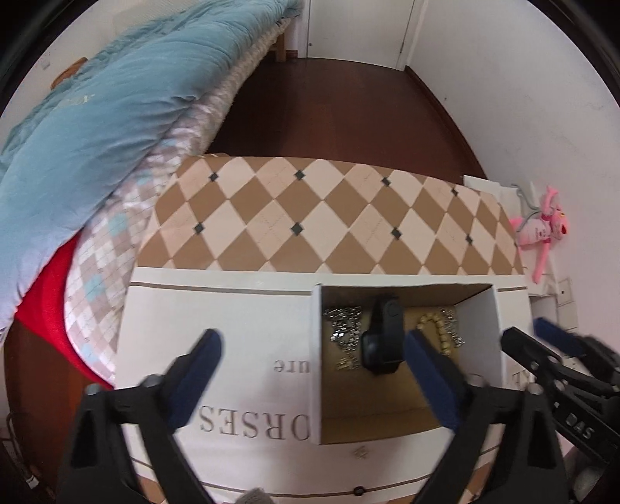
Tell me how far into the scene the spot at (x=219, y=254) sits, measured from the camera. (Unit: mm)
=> 255 millimetres
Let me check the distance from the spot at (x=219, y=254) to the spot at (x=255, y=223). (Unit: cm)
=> 6 centimetres
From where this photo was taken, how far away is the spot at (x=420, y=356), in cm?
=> 9 centimetres
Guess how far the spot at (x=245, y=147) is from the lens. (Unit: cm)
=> 93 centimetres
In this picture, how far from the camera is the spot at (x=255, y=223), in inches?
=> 11 inches
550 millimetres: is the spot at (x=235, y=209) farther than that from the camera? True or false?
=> false
